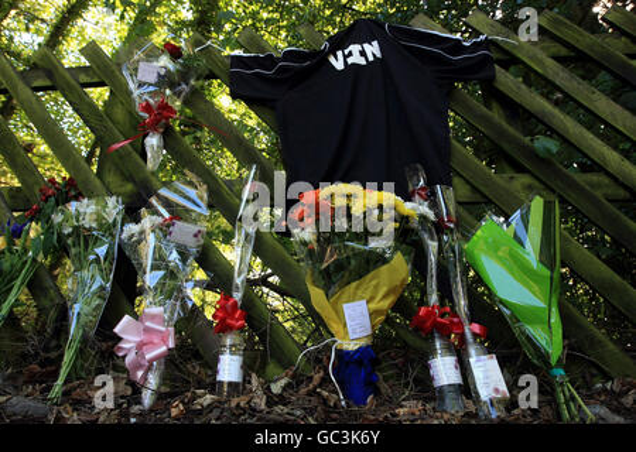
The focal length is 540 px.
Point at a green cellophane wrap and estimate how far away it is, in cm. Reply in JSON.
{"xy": [525, 276], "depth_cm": 132.1}
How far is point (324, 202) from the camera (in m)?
1.314
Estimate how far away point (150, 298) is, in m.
1.424
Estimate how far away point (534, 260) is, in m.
1.319
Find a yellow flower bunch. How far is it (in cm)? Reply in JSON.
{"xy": [363, 198], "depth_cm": 131.6}
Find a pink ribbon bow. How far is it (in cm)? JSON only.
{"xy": [143, 342], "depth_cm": 133.8}
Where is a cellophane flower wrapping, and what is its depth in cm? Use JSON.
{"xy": [436, 339], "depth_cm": 131.6}
